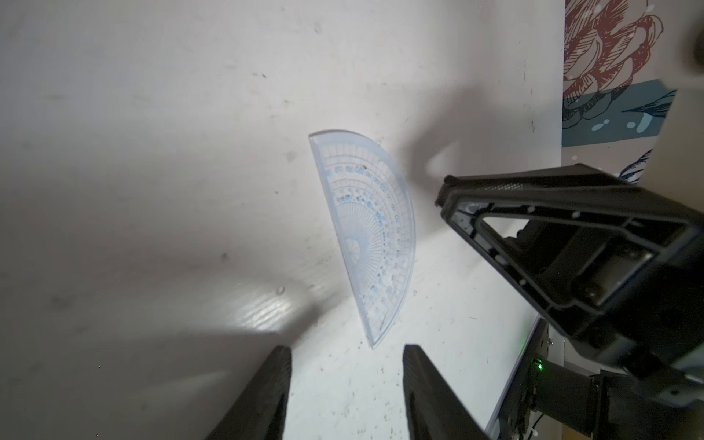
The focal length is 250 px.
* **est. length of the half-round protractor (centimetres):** 9.9
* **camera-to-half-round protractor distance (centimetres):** 12.2
